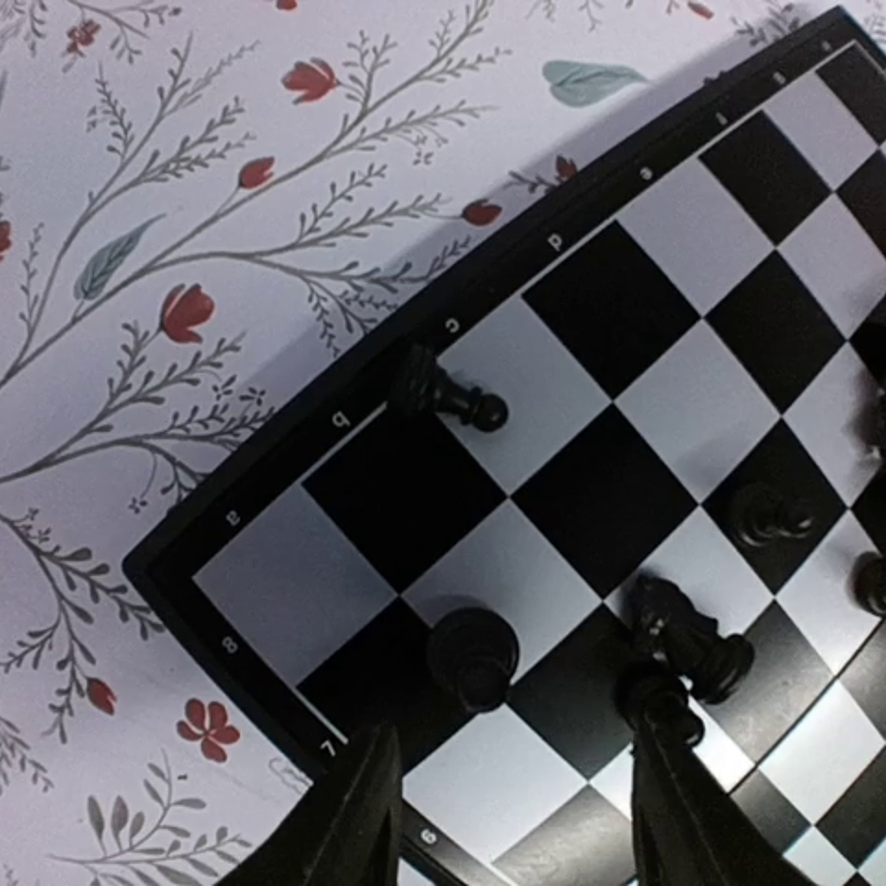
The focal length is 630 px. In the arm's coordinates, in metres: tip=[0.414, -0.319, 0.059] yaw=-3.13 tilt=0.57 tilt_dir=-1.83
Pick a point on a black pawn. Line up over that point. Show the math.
Black pawn: pixel (473, 654)
Going straight down, the gripper lands at: (495, 704)
Gap right in the picture ≈ -0.004 m
Gap up in the picture ≈ 0.009 m
Picture right, in the arm's axes = (cos(yaw), sin(yaw)) = (cos(-3.13), sin(-3.13)) = (-1.000, -0.012)
Picture up, in the arm's axes = (-sin(yaw), cos(yaw)) = (0.012, -1.000)
Move = gap right · picture right + gap up · picture up = -0.004 · (-1.000, -0.012) + 0.009 · (0.012, -1.000) = (0.004, -0.009) m
New position = tip + move = (0.414, -0.319) + (0.004, -0.009) = (0.418, -0.328) m
Length of the move = √(0.004² + (-0.009)²) = 0.010 m
Lined up before moving (within 0.02 m)? 0.010 < 0.02, so yes
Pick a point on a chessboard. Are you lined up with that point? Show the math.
Chessboard: pixel (674, 331)
Going straight down, the gripper lands at: (495, 704)
Gap right in the picture ≈ 0.043 m
Gap up in the picture ≈ 0.081 m
Picture right, in the arm's axes = (cos(yaw), sin(yaw)) = (cos(-3.13), sin(-3.13)) = (-1.000, -0.012)
Picture up, in the arm's axes = (-sin(yaw), cos(yaw)) = (0.012, -1.000)
Move = gap right · picture right + gap up · picture up = 0.043 · (-1.000, -0.012) + 0.081 · (0.012, -1.000) = (-0.042, -0.082) m
New position = tip + move = (0.414, -0.319) + (-0.042, -0.082) = (0.372, -0.401) m
Length of the move = √((-0.042)² + (-0.082)²) = 0.092 m
Lined up (within 0.02 m)? 0.092 ≥ 0.02, so no
